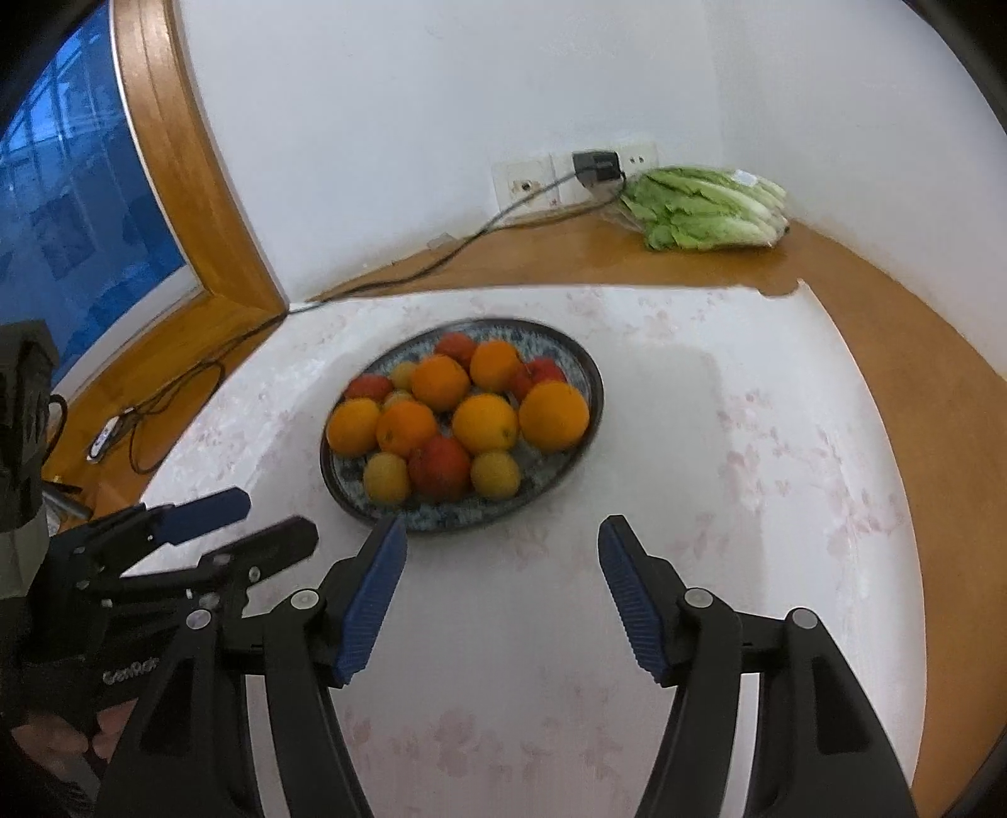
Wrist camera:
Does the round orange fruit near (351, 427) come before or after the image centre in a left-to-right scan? before
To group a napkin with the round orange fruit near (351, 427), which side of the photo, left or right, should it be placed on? left
